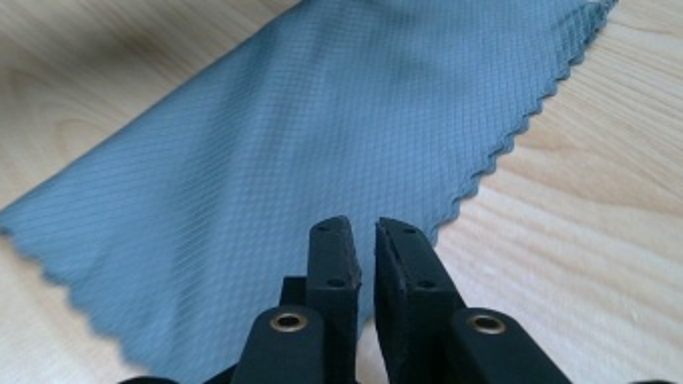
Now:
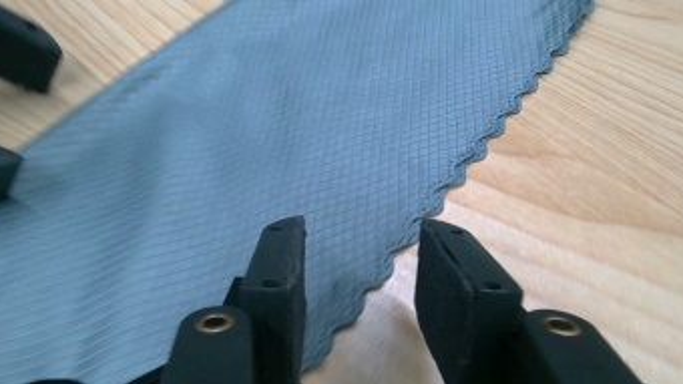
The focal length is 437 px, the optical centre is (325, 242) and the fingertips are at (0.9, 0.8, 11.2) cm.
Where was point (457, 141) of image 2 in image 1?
[488, 136]
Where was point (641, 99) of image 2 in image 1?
[649, 102]
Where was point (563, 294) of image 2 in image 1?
[582, 263]
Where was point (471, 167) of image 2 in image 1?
[500, 158]
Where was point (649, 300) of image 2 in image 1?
[656, 268]
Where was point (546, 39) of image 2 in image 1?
[563, 49]
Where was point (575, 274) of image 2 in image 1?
[592, 246]
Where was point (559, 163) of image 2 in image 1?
[577, 155]
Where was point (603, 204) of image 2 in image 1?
[616, 189]
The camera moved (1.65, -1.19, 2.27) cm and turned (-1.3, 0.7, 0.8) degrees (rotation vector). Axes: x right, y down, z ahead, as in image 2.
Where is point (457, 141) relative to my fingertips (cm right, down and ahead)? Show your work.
In image 1: (488, 136)
Lens distortion: small
Corrected for the turn = (488, 136) rotated by (1.3, -0.7, -0.8) degrees = (481, 124)
Parallax in x = 481 - 457 = 24 px
Pixels from centre = 481 - 325 = 156 px
Depth = (focal length * move right - pixels from centre * move ahead) / parallax = (437 * 1.65 - 156 * 2.27) / 24 = (721.05 - 354.12) / 24 = 366.93 / 24 = 15.3 cm
Right of the camera = (x - centre x) * depth / focal length = (457 - 325) * 15.3 / 437 = 4.6 cm
Down from the camera = (y - centre y) * depth / focal length = (141 - 242) * 15.3 / 437 = -3.5 cm
From the fingertips = (right, down, depth) - fingertips = (4.6, -3.5, 15.3) - (0.9, 0.8, 11.2) = (3.7, -4.3, 4.1) cm
Between the fingers? no
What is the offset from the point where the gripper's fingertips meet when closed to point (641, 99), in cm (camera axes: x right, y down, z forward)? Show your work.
In image 1: (649, 102)
Lens distortion: small
Corrected for the turn = (649, 102) rotated by (1.3, -0.7, -0.8) degrees = (641, 88)
Parallax in y = 88 - 99 = -11 px
Pixels from centre = 88 - 242 = -154 px
Depth = (focal length * move down - pixels from centre * move ahead) / parallax = (437 * (-1.19) - (-154) * 2.27) / (-11) = (-520.03 - (-349.58)) / (-11) = -170.45 / (-11) = 15.5 cm
Right of the camera = (x - centre x) * depth / focal length = (641 - 325) * 15.5 / 437 = 11.2 cm
Down from the camera = (y - centre y) * depth / focal length = (99 - 242) * 15.5 / 437 = -5.1 cm
From the fingertips = (right, down, depth) - fingertips = (11.2, -5.1, 15.5) - (0.9, 0.8, 11.2) = (10.3, -5.9, 4.3) cm
Between the fingers? no
